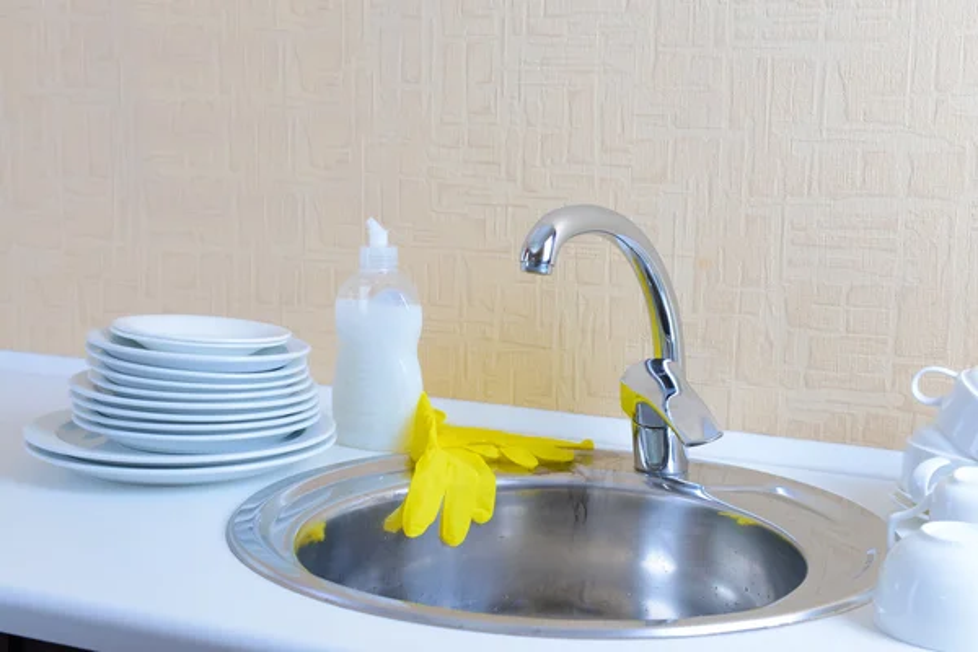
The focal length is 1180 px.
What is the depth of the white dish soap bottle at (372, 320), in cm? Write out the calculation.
Edge pixels: (375, 219), (367, 451)
Real span: about 24.3 cm
Span in the image = sqrt((375 - 367)^2 + (451 - 219)^2) = 232 px
Distance from the camera = focal length * real span / span in the image = 1180 * 24.3 / 232 = 123.6 cm
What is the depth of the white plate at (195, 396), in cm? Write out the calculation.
Edge pixels: (77, 376), (314, 386)
Real span: about 22.1 cm
Span in the image = sqrt((314 - 77)^2 + (386 - 376)^2) = 237 px
Distance from the camera = focal length * real span / span in the image = 1180 * 22.1 / 237 = 110.0 cm
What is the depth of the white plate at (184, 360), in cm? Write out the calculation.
Edge pixels: (86, 346), (308, 354)
Real span: about 20.9 cm
Span in the image = sqrt((308 - 86)^2 + (354 - 346)^2) = 222 px
Distance from the camera = focal length * real span / span in the image = 1180 * 20.9 / 222 = 111.1 cm
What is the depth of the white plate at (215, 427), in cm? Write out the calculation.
Edge pixels: (83, 419), (316, 419)
Real span: about 21.5 cm
Span in the image = 316 - 83 = 233 px
Distance from the camera = focal length * real span / span in the image = 1180 * 21.5 / 233 = 108.9 cm
